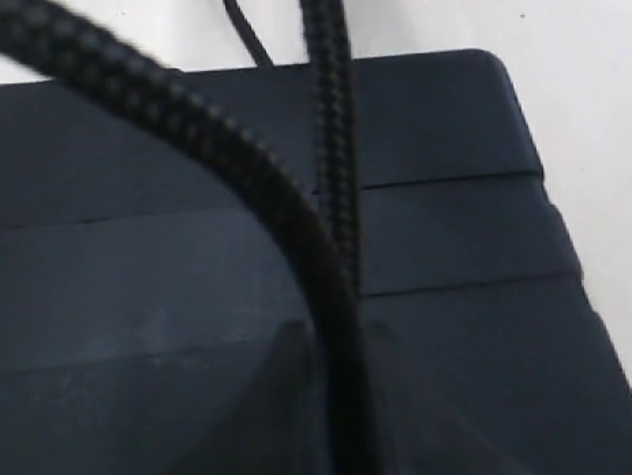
Which is nearer to us in this shot, the case at column 470, row 213 or the spot at column 153, row 47?
Answer:
the case at column 470, row 213
depth from camera for the spot at column 268, row 254
Answer:
19.4 cm
For this photo, is the spot at column 479, row 41 or the spot at column 477, row 153 closer to the camera?
Answer:
the spot at column 477, row 153
Is the spot at column 298, row 38 farther from the camera than the spot at column 195, row 294, or is it the other way around?
Answer:
the spot at column 298, row 38
How far is the spot at column 131, row 377 from me, looking through this camera?
Answer:
17.6 cm
Please give distance of the case at column 470, row 213 from the spot at column 153, row 47.
Answer:
19.4 cm
